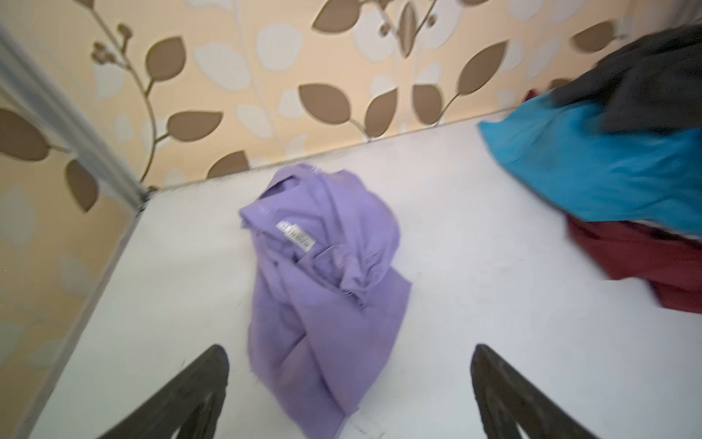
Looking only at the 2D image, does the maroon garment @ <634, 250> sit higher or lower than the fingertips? higher
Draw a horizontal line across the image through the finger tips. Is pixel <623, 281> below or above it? above
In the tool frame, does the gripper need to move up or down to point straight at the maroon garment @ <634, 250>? down
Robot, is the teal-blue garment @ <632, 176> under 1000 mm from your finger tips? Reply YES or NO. YES
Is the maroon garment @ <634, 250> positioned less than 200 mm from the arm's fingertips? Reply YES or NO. NO
